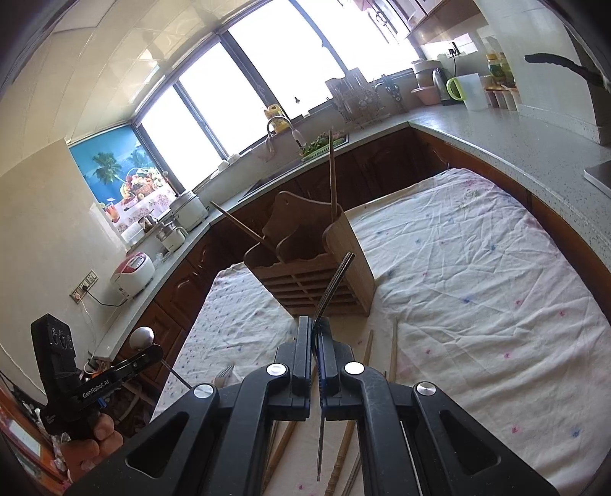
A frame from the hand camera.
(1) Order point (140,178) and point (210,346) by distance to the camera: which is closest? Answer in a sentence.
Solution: That's point (210,346).
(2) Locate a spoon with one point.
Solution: (142,338)
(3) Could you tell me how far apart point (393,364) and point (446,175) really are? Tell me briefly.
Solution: roughly 449 mm
